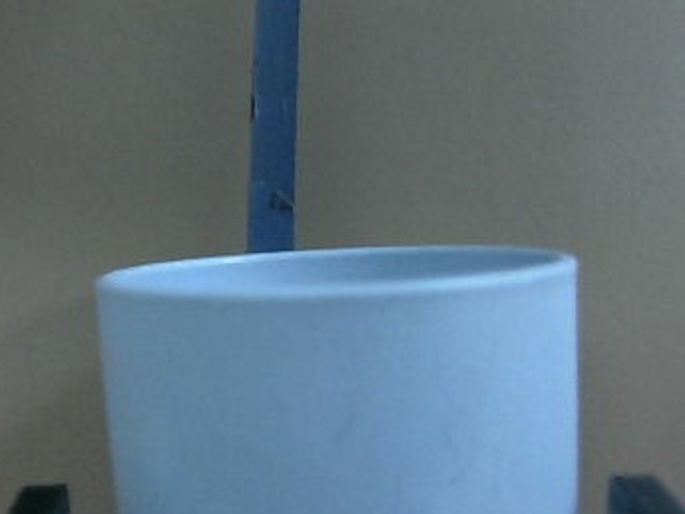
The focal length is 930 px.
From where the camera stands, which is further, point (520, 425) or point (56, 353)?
point (56, 353)

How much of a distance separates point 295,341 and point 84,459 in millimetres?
76

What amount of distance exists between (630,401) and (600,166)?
2.07 inches

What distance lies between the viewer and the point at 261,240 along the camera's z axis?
0.201 m

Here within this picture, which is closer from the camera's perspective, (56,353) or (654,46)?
(56,353)

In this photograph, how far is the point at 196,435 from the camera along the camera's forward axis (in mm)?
142

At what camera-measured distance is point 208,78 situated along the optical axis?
0.201 m

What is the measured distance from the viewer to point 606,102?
0.717 ft

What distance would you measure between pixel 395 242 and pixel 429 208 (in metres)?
0.011

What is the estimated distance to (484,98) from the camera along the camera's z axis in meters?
0.213

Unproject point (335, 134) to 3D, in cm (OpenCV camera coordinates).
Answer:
(-0.2, -2.7, 20.6)

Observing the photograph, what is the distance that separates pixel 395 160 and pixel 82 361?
81 millimetres

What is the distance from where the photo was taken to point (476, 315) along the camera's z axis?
0.146 meters

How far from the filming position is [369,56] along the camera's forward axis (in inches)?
8.22

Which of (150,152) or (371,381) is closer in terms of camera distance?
(371,381)

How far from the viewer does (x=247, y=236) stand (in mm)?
200

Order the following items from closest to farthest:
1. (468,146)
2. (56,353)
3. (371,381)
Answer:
(371,381)
(56,353)
(468,146)

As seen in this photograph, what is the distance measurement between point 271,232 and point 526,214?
58 mm

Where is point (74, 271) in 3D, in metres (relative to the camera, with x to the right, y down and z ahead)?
(-0.057, 0.003, 0.193)

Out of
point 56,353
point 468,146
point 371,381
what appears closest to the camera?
point 371,381

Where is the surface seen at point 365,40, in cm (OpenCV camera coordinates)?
(0.5, -4.9, 20.9)

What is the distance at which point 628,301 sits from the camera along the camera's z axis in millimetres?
215
